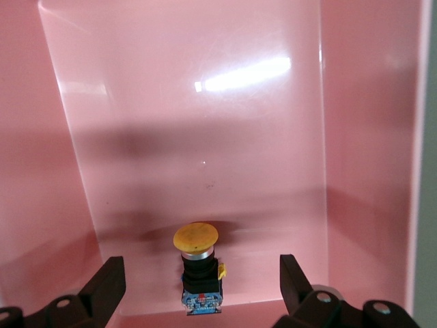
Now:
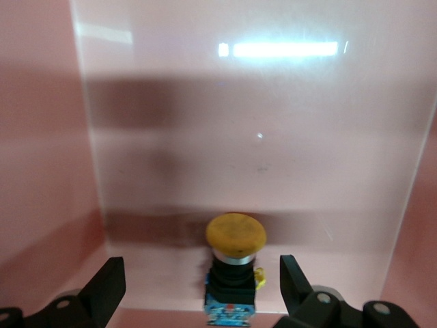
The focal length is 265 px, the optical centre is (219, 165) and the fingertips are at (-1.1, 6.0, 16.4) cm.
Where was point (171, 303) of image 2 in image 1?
[161, 306]
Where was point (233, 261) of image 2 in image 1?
[196, 257]
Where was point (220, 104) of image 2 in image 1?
[171, 144]
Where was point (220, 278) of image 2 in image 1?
[189, 273]
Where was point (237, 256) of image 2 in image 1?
[196, 252]
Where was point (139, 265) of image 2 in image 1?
[130, 276]
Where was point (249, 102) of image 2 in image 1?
[191, 139]
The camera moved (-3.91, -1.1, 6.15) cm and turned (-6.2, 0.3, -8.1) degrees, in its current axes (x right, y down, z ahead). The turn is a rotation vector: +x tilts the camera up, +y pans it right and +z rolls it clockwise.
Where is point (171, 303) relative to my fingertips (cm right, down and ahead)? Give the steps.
Match in image 1: (161, 306)
Lens distortion: small
Without the rotation = (161, 306) rotated by (6.2, -0.3, 8.1) degrees = (146, 262)
Disparity in y = 262 - 303 = -41 px
Pixels from centre = 262 - 165 = 97 px
Depth = (focal length * move down - pixels from centre * move ahead) / disparity = (265 * (-1.1) - 97 * 6.15) / (-41) = (-291.5 - 596.55) / (-41) = -888.05 / (-41) = 21.7 cm
Right of the camera: about -4.0 cm
Down from the camera: about 11.5 cm
From the fingertips = (right, down, depth) - fingertips = (-4.0, 11.5, 21.7) - (-1.1, 6.0, 16.4) = (-2.9, 5.5, 5.3) cm
Between the fingers? no
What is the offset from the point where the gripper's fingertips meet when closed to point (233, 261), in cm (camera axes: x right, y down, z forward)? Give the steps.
Match in image 1: (196, 257)
Lens distortion: small
Without the rotation = (196, 257) rotated by (6.2, -0.3, 8.1) degrees = (185, 222)
Disparity in x = 185 - 233 = -48 px
Pixels from centre = 185 - 219 = -34 px
Depth = (focal length * move right - pixels from centre * move ahead) / disparity = (265 * (-3.91) - (-34) * 6.15) / (-48) = (-1036.15 - (-209.1)) / (-48) = -827.05 / (-48) = 17.2 cm
Right of the camera = (x - centre x) * depth / focal length = (233 - 219) * 17.2 / 265 = 0.9 cm
Down from the camera = (y - centre y) * depth / focal length = (261 - 165) * 17.2 / 265 = 6.2 cm
From the fingertips = (right, down, depth) - fingertips = (0.9, 6.2, 17.2) - (-1.1, 6.0, 16.4) = (2.0, 0.2, 0.8) cm
Between the fingers? maybe
